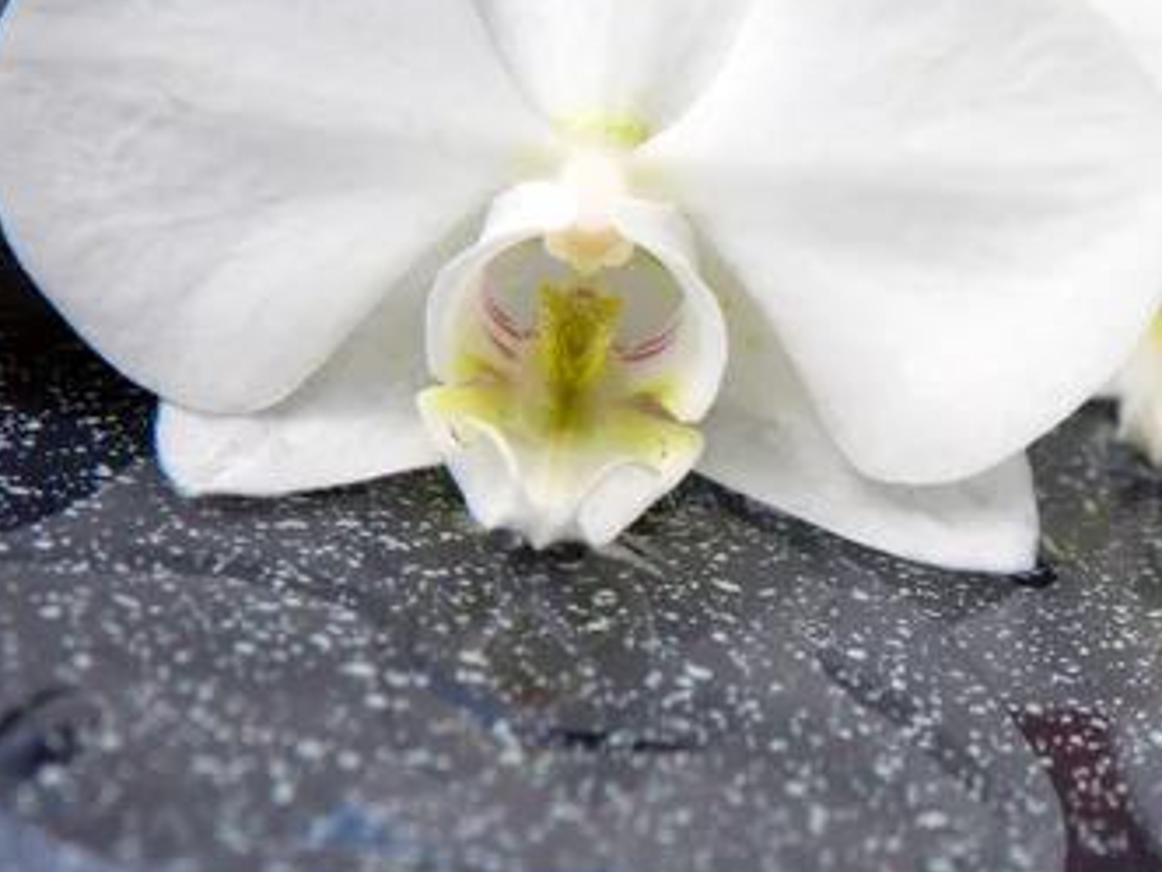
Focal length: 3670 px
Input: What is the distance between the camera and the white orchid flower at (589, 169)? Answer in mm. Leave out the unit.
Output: 263
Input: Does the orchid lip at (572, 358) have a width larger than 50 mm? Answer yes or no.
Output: no
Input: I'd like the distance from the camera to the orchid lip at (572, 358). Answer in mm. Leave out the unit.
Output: 263
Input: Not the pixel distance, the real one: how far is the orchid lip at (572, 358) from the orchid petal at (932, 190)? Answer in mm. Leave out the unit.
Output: 29
